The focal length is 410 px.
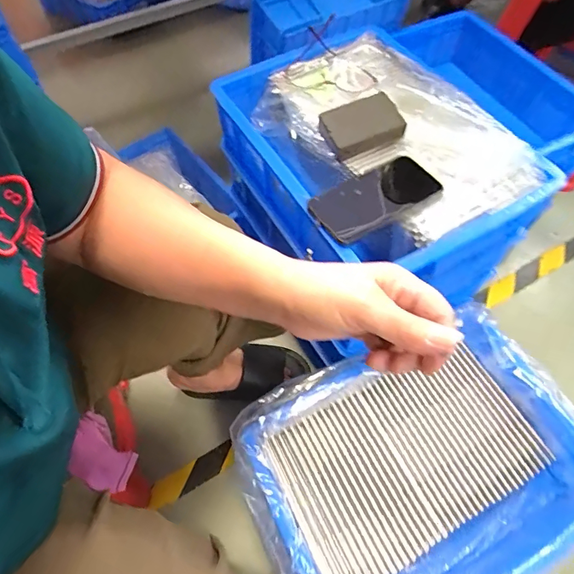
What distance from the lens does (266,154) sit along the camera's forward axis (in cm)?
53.4

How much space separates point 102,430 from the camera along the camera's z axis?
0.567 m

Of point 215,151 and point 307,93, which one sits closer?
point 307,93

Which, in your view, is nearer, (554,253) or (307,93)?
(307,93)

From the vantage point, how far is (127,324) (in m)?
0.392

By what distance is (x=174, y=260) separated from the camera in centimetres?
33.1

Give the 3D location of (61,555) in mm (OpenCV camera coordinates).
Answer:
(-160, 190, 290)

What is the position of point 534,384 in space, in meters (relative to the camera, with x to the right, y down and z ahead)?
(0.344, 0.136, 0.582)

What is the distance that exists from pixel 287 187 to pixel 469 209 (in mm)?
221

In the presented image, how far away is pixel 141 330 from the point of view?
39.4cm

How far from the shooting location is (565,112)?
0.794m

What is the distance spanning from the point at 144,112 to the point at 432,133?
4.267 feet

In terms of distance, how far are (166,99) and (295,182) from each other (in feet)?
4.024

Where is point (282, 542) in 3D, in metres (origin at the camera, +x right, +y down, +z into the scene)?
(-0.006, 0.306, 0.495)

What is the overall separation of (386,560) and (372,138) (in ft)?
1.747

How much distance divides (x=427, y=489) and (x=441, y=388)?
14.3cm

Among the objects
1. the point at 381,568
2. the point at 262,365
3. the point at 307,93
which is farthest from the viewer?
the point at 262,365

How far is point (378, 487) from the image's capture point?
56.7 centimetres

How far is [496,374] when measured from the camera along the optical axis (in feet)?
2.021

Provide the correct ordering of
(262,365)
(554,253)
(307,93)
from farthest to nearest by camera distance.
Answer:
(554,253)
(262,365)
(307,93)

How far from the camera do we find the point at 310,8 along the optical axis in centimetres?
72.0

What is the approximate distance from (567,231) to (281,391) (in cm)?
79.4

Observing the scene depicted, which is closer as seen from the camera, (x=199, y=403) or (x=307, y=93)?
(x=307, y=93)
